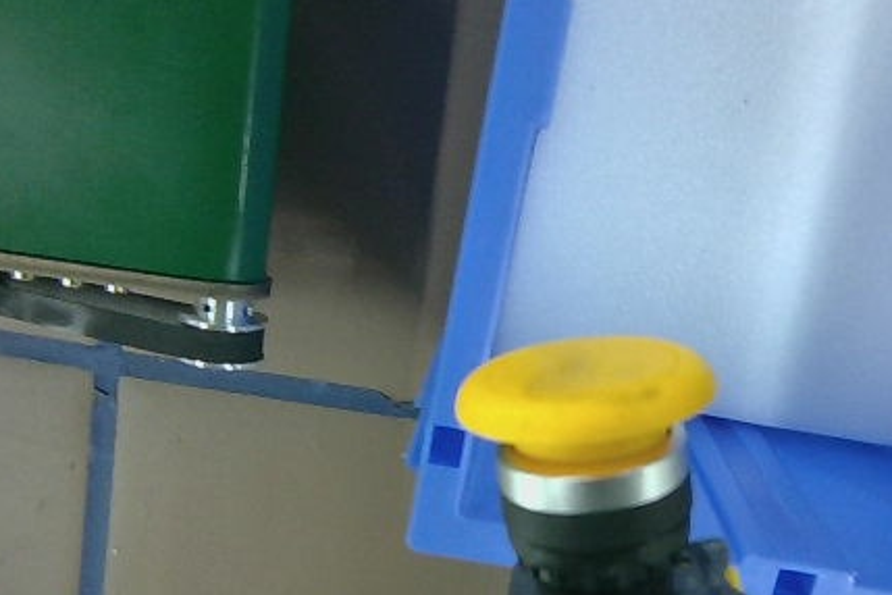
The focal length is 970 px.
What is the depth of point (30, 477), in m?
0.385
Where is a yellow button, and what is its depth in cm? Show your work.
Location: (581, 406)
Endpoints: (456, 405), (707, 405)
Apparent size = 707 - 456 = 251 px
Actual size ≈ 4.0 cm
Depth = focal length * actual size / apparent size = 970 * 4.0 / 251 = 15.5 cm
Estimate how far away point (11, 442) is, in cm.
38.1
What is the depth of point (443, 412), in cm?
23.8
